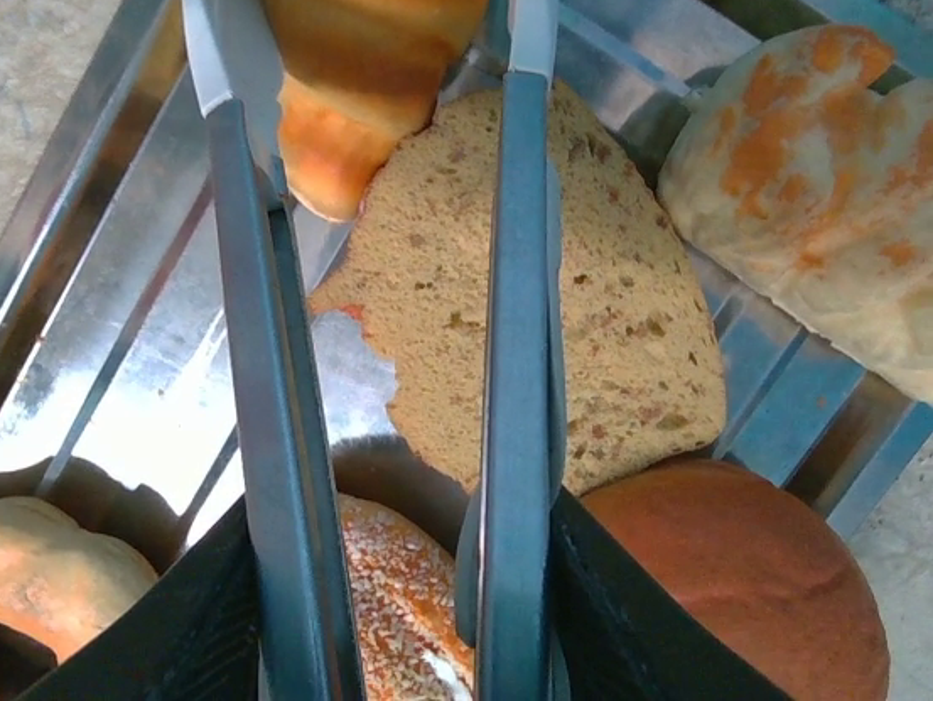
<question>the golden-brown toy croissant at [363, 9] relative to the jaws, all three axes please</question>
<answer>Left by 0.4 inches / up by 2.4 inches / forward by 3.2 inches.</answer>
